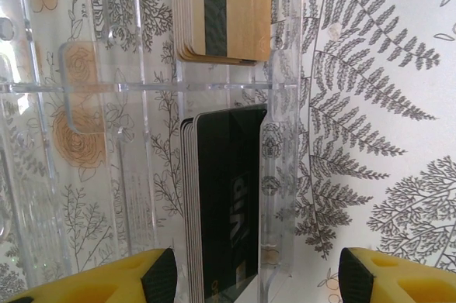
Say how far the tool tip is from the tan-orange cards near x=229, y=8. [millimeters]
85 mm
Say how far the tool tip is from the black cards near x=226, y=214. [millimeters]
28 mm
